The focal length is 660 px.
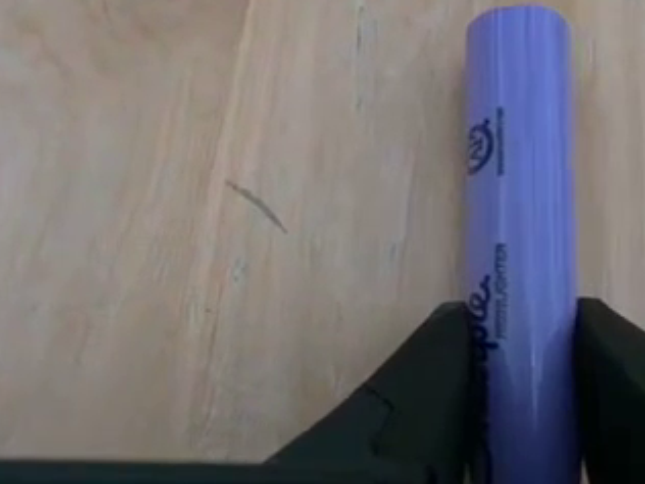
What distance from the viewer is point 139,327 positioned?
0.358 ft

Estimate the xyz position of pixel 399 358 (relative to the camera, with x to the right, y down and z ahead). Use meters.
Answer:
(0.010, 0.015, 0.083)

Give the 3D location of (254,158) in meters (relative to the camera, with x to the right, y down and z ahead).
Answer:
(-0.011, -0.014, 0.115)

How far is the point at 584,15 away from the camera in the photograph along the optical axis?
115 millimetres

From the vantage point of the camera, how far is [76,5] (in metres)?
0.12

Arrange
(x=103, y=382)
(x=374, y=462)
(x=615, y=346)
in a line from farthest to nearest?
(x=103, y=382)
(x=615, y=346)
(x=374, y=462)

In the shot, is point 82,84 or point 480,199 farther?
point 82,84

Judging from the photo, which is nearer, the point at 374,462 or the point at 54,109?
the point at 374,462

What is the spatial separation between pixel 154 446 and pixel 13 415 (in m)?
0.02

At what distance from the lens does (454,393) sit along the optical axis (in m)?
0.07

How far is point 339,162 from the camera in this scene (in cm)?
11.3

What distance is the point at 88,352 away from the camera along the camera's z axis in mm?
109

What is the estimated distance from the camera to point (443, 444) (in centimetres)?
6.7

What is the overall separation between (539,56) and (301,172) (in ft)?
0.14

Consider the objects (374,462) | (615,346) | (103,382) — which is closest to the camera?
(374,462)

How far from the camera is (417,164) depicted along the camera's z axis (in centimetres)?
11.1

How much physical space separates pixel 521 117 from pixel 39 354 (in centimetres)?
8.0

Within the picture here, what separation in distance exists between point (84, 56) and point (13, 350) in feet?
0.16

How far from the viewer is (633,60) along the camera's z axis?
111 mm

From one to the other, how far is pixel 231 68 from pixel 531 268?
0.06 m

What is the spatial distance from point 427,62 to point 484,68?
0.02 metres

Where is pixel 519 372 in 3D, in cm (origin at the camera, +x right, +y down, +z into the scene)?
(2.6, 1.8, 8.6)
